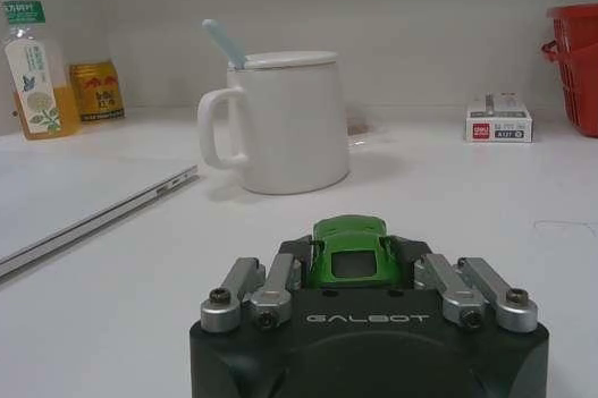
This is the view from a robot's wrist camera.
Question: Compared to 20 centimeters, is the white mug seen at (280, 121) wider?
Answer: Nope.

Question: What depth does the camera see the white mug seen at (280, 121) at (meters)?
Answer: Roughly 0.304 meters.

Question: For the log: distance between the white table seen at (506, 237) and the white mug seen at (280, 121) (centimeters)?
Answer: I'd say 15.9 centimeters.

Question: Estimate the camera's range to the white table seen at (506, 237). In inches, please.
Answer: It's about 9.3 inches away.

